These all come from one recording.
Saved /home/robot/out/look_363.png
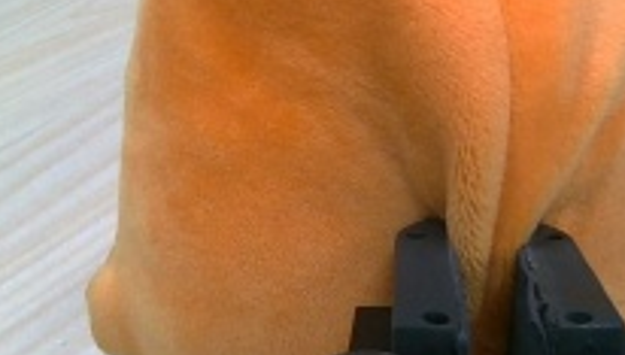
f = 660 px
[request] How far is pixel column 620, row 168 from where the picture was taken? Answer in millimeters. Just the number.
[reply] 97
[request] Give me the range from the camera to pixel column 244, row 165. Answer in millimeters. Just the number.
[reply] 103
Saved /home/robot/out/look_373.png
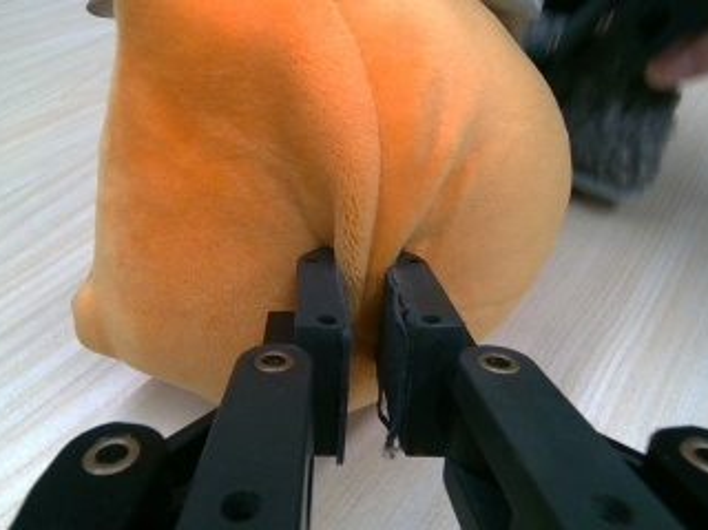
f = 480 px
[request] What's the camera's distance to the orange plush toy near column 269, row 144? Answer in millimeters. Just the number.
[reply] 93
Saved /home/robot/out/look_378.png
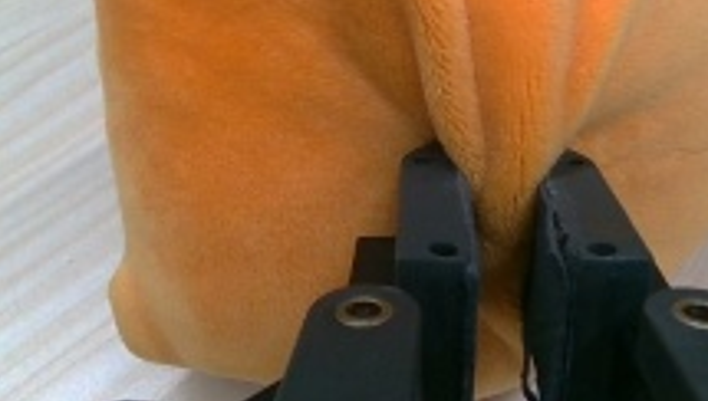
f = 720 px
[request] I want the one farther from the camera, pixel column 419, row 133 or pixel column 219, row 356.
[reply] pixel column 219, row 356
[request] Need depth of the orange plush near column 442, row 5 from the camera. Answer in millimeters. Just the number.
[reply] 86
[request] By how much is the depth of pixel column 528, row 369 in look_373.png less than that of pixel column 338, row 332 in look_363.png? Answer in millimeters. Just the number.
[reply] 33
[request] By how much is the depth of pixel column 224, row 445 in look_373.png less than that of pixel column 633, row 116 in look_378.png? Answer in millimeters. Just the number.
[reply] 47
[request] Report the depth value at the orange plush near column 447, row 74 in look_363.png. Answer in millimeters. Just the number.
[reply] 89
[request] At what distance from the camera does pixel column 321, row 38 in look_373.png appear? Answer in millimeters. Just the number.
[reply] 87
